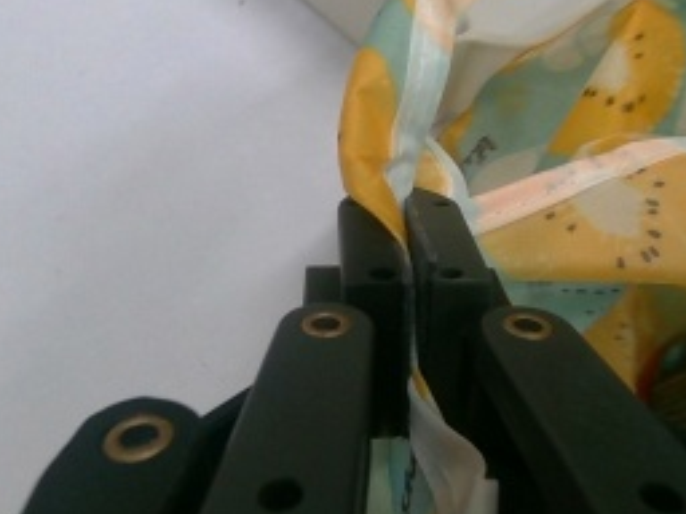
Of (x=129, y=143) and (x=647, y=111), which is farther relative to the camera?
(x=129, y=143)

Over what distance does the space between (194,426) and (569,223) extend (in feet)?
0.28

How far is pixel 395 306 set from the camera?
0.09 m

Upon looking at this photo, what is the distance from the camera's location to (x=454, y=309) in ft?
0.28

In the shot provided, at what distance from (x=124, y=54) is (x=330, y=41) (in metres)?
0.08

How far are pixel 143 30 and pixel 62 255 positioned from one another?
97mm

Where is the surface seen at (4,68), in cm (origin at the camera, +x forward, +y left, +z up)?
(19.9, 11.6, 6.5)

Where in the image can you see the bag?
(590, 159)

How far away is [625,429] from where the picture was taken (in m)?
0.06

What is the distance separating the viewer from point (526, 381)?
0.07 metres

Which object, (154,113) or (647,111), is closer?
(647,111)

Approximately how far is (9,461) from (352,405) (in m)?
0.12

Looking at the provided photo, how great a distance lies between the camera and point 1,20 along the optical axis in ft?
0.69

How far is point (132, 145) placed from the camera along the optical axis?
19.0 cm

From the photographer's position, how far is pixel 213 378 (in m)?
0.16

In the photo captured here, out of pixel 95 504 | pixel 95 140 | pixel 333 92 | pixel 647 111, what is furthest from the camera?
pixel 333 92

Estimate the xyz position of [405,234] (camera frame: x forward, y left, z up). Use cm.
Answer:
(10.8, -1.2, 0.4)

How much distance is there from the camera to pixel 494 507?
0.07 m
